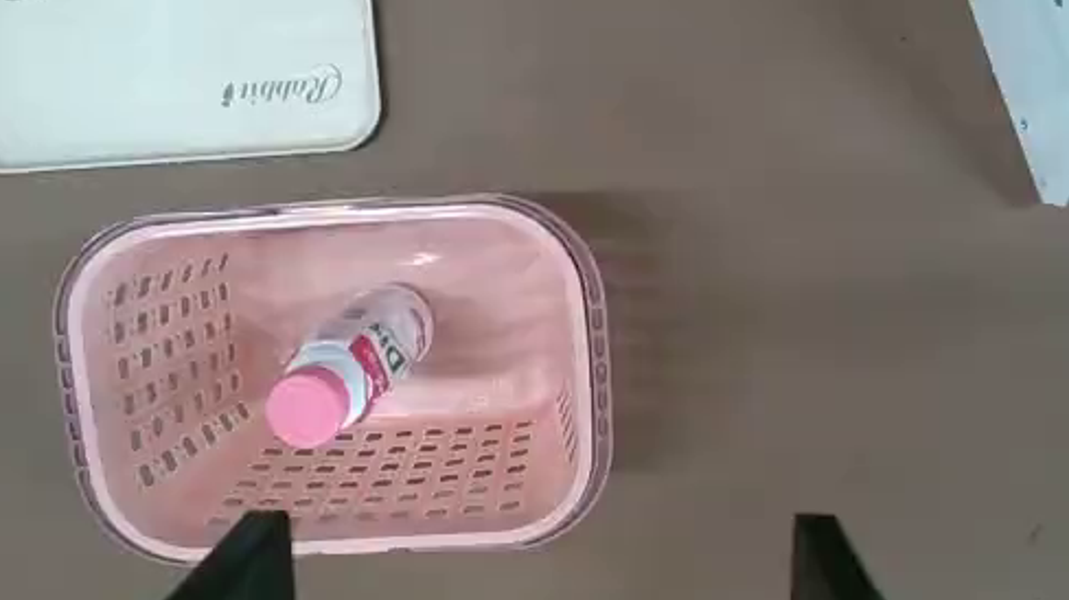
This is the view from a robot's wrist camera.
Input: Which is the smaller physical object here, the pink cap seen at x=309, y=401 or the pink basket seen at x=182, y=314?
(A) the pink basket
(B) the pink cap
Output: B
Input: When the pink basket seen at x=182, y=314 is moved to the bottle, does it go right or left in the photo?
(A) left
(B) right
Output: B
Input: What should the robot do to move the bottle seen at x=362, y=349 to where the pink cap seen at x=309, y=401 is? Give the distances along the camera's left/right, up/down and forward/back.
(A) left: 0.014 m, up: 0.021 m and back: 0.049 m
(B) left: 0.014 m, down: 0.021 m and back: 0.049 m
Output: B
